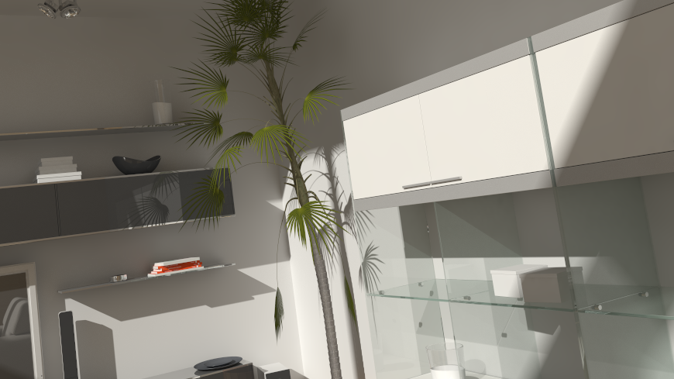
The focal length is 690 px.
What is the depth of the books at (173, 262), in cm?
418.8
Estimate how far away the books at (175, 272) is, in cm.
418.8
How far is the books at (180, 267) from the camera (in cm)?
419.9
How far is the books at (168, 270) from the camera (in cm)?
419.1
